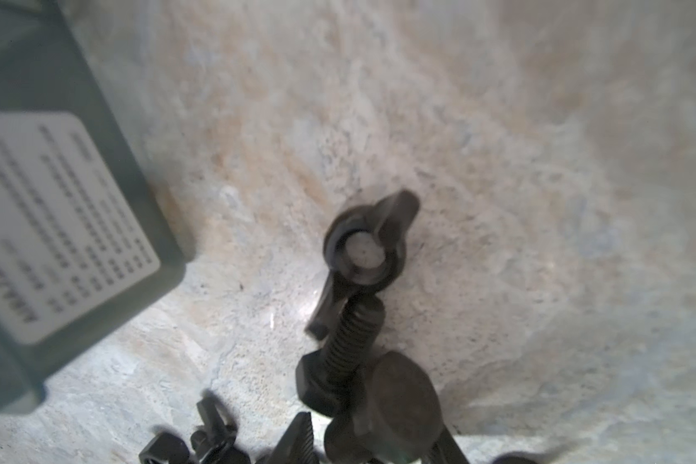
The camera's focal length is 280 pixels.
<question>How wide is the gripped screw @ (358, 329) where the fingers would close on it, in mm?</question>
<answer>10 mm</answer>
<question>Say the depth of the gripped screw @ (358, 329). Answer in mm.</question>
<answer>72 mm</answer>
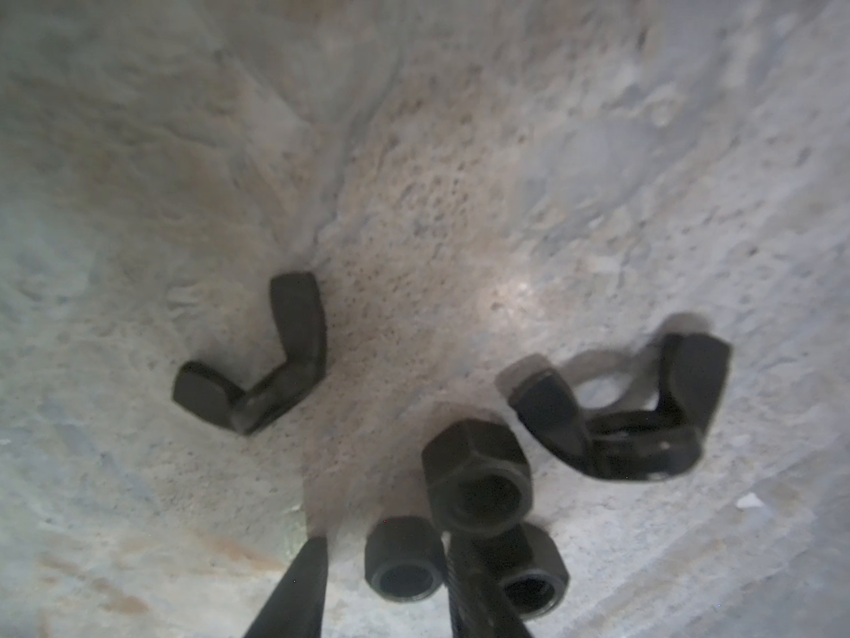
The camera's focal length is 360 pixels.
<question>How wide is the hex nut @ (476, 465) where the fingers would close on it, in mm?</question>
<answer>21 mm</answer>
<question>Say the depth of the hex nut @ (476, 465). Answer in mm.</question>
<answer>71 mm</answer>
